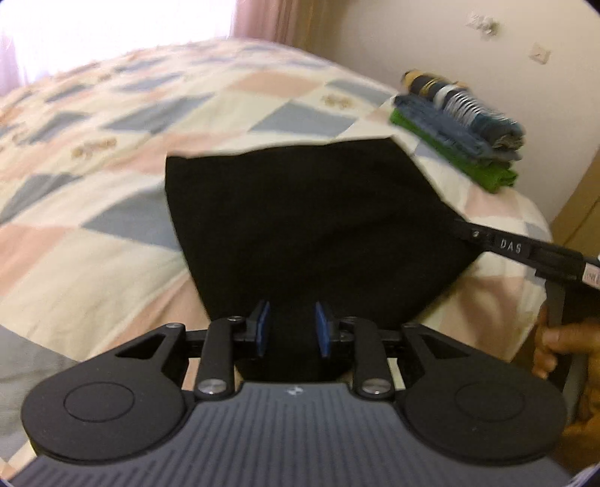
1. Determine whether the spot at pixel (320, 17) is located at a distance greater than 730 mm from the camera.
Yes.
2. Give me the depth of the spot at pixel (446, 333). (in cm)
21.0 cm.
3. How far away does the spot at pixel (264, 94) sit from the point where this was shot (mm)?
480 mm.
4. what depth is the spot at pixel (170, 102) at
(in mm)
450 mm.
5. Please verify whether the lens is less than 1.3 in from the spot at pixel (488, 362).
No.
